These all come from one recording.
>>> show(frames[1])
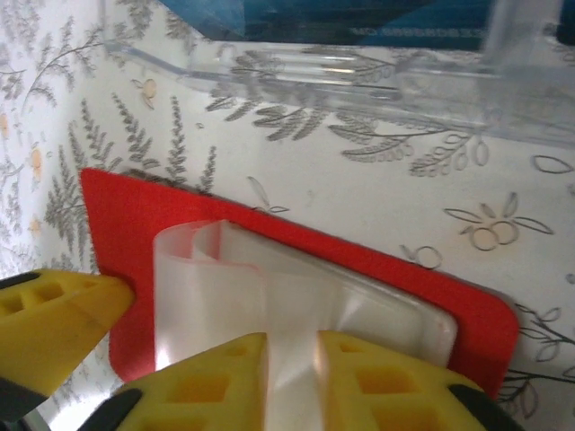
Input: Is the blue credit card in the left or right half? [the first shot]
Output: Right
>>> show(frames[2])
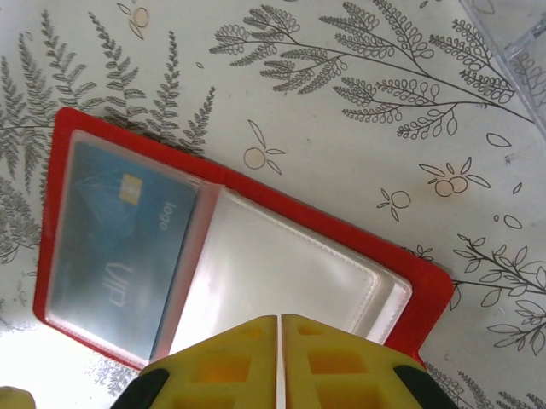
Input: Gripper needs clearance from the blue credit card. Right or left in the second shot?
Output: Right
